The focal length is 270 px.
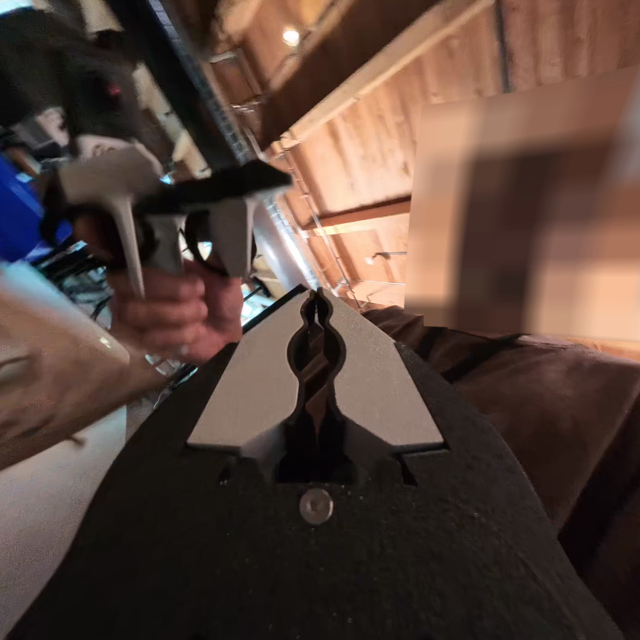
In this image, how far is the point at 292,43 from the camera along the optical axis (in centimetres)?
272.6

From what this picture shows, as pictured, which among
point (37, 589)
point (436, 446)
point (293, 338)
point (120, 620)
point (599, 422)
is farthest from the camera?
point (599, 422)

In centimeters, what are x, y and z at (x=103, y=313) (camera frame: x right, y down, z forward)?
(-215.0, -6.8, 266.7)

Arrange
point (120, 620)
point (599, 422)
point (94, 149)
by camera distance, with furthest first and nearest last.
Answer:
point (599, 422)
point (94, 149)
point (120, 620)

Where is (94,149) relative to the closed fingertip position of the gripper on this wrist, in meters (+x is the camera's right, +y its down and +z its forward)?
(-0.149, -0.098, 0.025)

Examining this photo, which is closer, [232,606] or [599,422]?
[232,606]

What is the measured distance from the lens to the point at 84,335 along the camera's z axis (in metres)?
0.106

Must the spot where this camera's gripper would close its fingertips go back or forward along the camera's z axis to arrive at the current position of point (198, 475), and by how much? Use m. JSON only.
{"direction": "back", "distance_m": 0.095}

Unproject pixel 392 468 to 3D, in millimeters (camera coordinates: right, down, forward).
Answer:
(16, 33, 59)

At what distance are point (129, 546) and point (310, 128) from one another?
3642mm

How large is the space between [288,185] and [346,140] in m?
3.731

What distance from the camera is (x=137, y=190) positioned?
0.109 meters

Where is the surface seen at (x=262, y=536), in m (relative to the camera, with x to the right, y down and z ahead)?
(-0.010, 0.037, 0.046)

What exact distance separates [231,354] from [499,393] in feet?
1.017

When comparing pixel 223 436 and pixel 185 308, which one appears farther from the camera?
pixel 185 308

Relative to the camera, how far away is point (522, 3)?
1655 mm

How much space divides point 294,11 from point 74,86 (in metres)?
3.828

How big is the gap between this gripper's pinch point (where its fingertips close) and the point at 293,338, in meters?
0.059

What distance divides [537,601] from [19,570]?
0.238 m

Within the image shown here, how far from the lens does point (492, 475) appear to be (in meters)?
0.058

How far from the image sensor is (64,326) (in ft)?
0.307

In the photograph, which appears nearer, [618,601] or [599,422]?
[618,601]

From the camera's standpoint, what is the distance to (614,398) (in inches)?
10.00

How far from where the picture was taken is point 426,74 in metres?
2.236

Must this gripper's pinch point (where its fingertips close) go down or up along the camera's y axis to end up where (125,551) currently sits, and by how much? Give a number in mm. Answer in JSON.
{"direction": "down", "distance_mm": 52}

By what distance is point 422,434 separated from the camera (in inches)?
2.61

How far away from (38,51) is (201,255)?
2.674 meters
